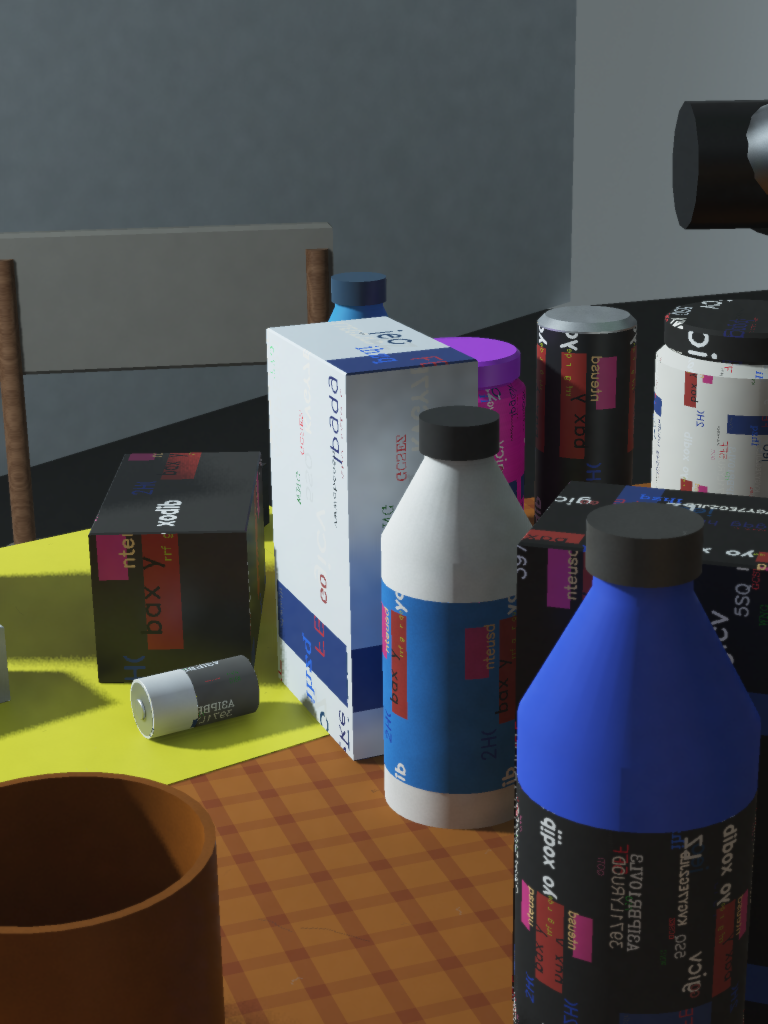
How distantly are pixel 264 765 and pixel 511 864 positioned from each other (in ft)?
0.42

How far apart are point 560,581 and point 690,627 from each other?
68 mm

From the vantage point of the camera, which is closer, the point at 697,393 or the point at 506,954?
the point at 506,954

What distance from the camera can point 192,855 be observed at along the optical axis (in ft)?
1.59

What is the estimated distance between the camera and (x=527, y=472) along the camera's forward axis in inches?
158.26

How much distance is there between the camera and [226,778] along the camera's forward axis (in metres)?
0.70

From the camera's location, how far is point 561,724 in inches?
17.38

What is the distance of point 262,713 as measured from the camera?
0.76 meters

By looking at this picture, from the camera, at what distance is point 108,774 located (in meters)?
0.50

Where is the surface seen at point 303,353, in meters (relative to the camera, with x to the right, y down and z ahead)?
(-0.033, -0.065, 0.704)

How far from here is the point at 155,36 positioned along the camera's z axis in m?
4.18

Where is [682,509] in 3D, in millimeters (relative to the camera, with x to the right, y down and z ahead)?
(78, -1, 451)

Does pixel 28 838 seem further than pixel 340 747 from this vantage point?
No

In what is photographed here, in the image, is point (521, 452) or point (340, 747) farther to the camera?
point (521, 452)

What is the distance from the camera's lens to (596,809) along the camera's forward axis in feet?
1.43

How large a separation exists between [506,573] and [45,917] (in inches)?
8.39

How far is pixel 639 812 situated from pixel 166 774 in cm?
31.3
